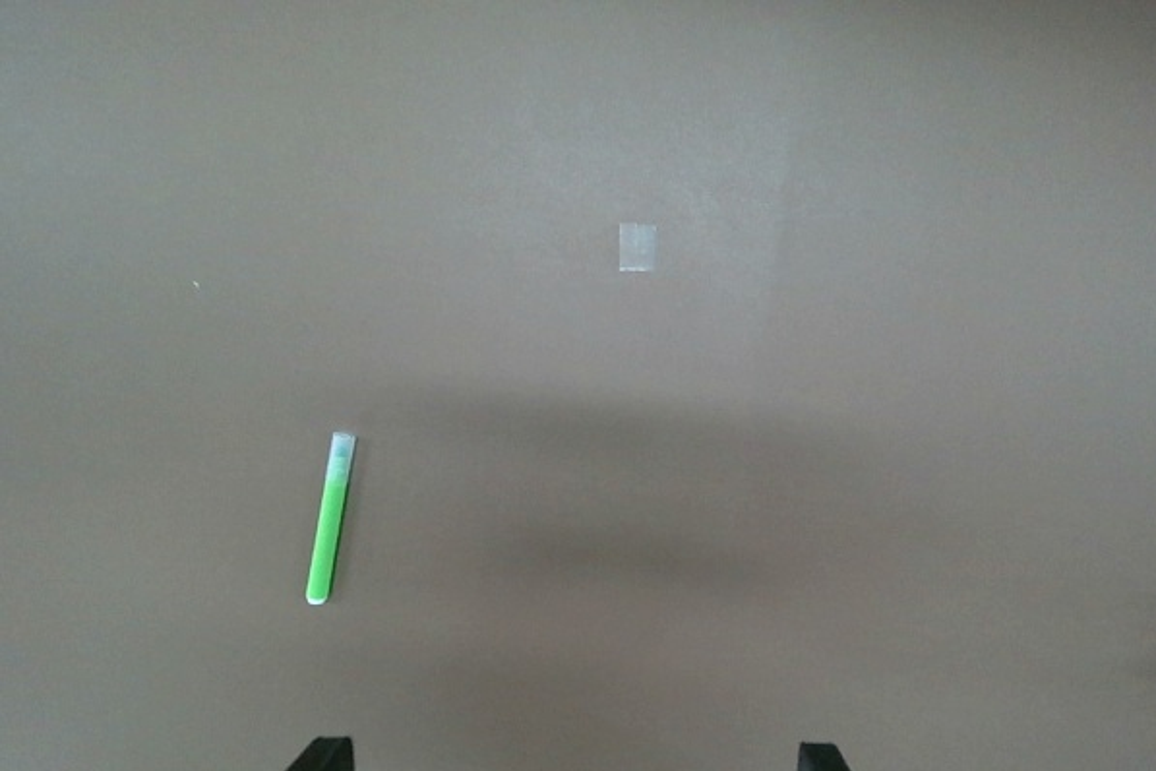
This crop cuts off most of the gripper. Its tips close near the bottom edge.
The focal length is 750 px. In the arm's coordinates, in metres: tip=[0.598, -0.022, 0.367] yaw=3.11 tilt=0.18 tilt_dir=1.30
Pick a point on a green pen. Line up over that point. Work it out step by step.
Green pen: pixel (341, 444)
Going straight down, the gripper lands at: (634, 421)
Gap right in the image ≈ -0.209 m
Gap up in the image ≈ -0.015 m
Image right, in the arm's axes = (cos(yaw), sin(yaw)) = (cos(3.11), sin(3.11)) = (-1.000, 0.032)
Image up, in the arm's axes = (-sin(yaw), cos(yaw)) = (-0.032, -1.000)
Move = gap right × image right + gap up × image up = -0.209 × (-1.000, 0.032) + (-0.015) × (-0.032, -1.000) = (0.209, 0.008) m
Target = tip + move = (0.598, -0.022) + (0.209, 0.008) = (0.807, -0.014) m
Distance to move = √(0.209² + 0.008²) = 0.209 m
Already lined up (within 0.02 m)? 0.209 ≥ 0.02, so no
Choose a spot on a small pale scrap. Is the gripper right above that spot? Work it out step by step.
Small pale scrap: pixel (639, 237)
Going straight down, the gripper lands at: (634, 421)
Gap right in the image ≈ 0.005 m
Gap up in the image ≈ 0.123 m
Image right, in the arm's axes = (cos(yaw), sin(yaw)) = (cos(3.11), sin(3.11)) = (-1.000, 0.032)
Image up, in the arm's axes = (-sin(yaw), cos(yaw)) = (-0.032, -1.000)
Move = gap right × image right + gap up × image up = 0.005 × (-1.000, 0.032) + 0.123 × (-0.032, -1.000) = (-0.009, -0.123) m
Target = tip + move = (0.598, -0.022) + (-0.009, -0.123) = (0.589, -0.145) m
Distance to move = √((-0.009)² + (-0.123)²) = 0.123 m
Lined up (within 0.02 m)? 0.123 ≥ 0.02, so no
